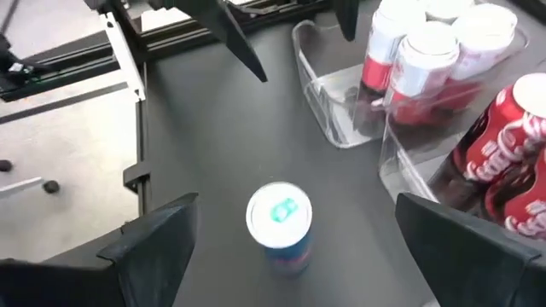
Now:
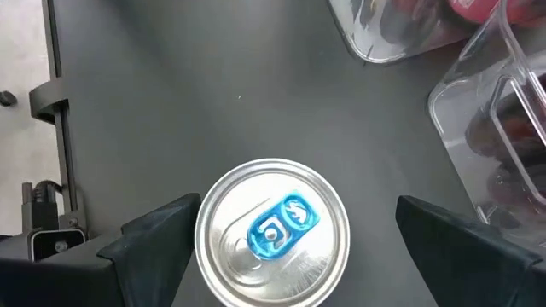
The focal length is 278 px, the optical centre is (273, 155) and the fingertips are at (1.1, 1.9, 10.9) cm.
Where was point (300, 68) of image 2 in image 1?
[299, 152]
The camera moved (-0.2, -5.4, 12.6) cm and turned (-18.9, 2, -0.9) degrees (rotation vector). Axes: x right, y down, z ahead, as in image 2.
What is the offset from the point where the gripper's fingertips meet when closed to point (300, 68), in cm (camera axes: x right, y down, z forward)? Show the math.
In image 1: (299, 152)
Lens distortion: small
Corrected for the turn = (299, 152) rotated by (18.9, -2, 0.9) degrees = (291, 57)
Parallax in y = 57 - 68 = -11 px
Pixels from centre = 57 - 155 = -98 px
Depth = (focal length * move down - pixels from centre * move ahead) / parallax = (278 * (-5.4) - (-98) * 12.6) / (-11) = (-1501.2 - (-1234.8)) / (-11) = -266.4 / (-11) = 24.2 cm
Right of the camera = (x - centre x) * depth / focal length = (300 - 273) * 24.2 / 278 = 2.4 cm
Down from the camera = (y - centre y) * depth / focal length = (68 - 155) * 24.2 / 278 = -7.6 cm
From the fingertips = (right, down, depth) - fingertips = (2.4, -7.6, 24.2) - (1.1, 1.9, 10.9) = (1.3, -9.5, 13.3) cm
Would closing now pinch that exact spot? no
